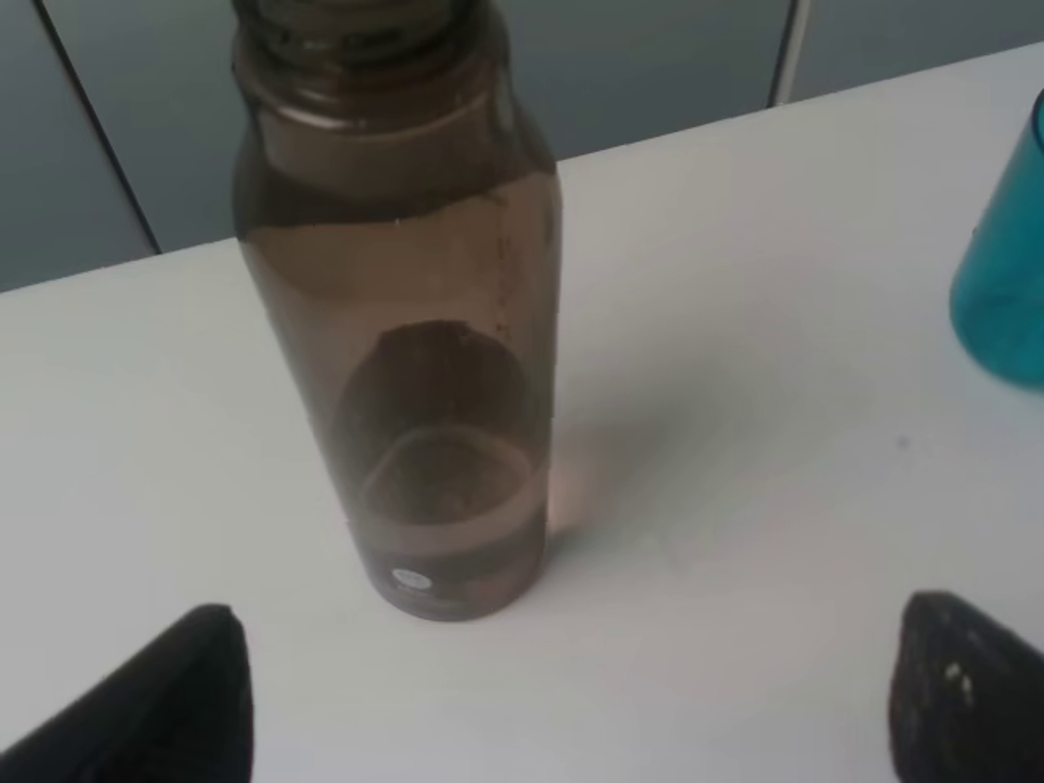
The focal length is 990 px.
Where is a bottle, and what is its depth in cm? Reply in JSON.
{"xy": [400, 196], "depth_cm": 16.5}
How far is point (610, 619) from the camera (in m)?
0.31
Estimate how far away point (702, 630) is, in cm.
30.8
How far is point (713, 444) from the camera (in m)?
0.34
